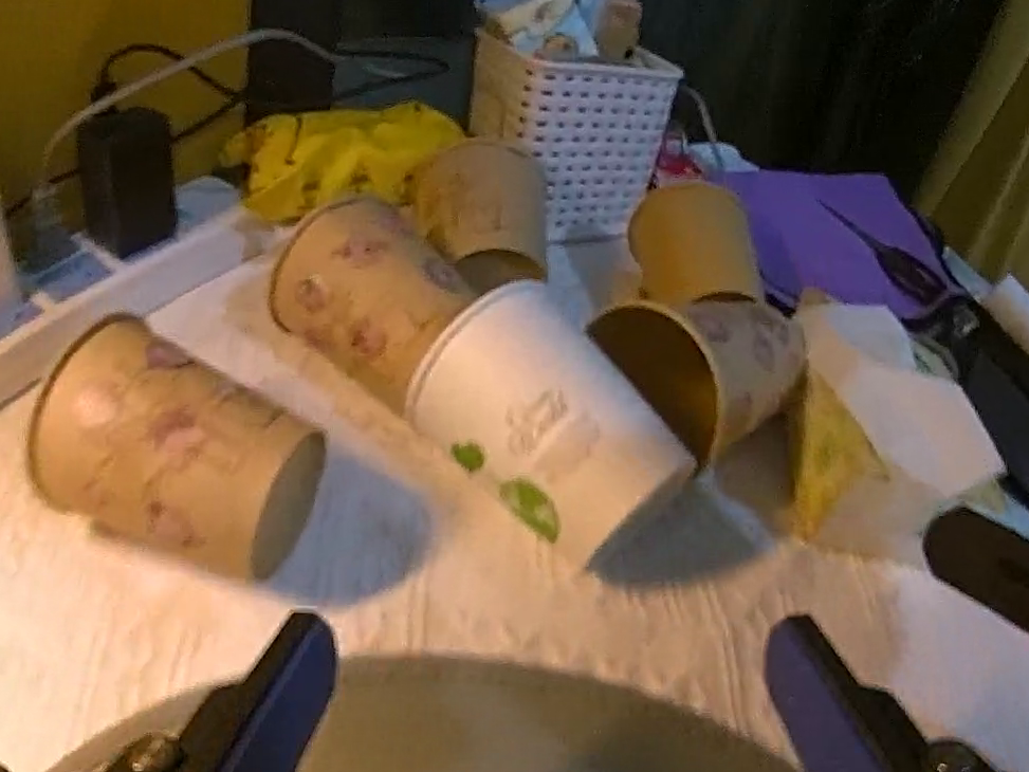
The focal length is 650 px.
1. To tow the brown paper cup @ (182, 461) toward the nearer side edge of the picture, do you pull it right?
no
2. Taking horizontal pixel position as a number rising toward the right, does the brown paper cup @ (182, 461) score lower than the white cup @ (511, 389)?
yes
